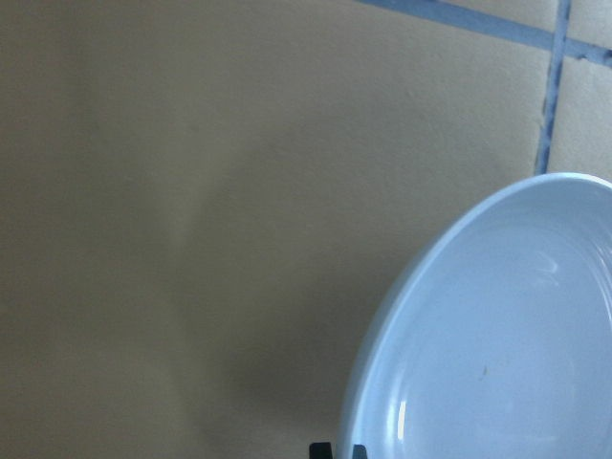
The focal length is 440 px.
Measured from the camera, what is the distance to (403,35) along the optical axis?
0.21 m

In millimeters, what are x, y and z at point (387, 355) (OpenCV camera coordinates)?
(34, 52, 189)

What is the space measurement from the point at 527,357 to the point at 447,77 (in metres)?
0.14

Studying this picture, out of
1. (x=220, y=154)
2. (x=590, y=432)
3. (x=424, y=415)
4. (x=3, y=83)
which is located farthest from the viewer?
(x=590, y=432)

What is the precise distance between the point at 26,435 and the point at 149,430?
0.144 feet

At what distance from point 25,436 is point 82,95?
0.13m

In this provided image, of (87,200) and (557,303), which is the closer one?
(87,200)

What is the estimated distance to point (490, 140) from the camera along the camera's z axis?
238 mm

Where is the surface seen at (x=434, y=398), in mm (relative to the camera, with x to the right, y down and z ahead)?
(58, 75, 201)

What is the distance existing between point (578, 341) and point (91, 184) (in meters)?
0.23

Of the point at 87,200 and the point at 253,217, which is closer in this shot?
the point at 87,200

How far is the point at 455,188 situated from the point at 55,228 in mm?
184

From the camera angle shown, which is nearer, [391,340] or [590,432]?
[391,340]

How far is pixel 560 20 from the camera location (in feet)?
0.81

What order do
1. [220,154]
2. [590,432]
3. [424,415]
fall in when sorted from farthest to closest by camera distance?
[590,432], [424,415], [220,154]

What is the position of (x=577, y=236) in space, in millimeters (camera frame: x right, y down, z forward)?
(129, 2, 212)

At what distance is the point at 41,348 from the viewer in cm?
16.1

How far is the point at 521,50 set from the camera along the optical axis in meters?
0.24

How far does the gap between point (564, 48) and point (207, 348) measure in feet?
0.82

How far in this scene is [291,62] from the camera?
18.6cm

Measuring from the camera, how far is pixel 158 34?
163 millimetres

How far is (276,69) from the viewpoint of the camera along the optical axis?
18.3 cm

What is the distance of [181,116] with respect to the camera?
0.559ft
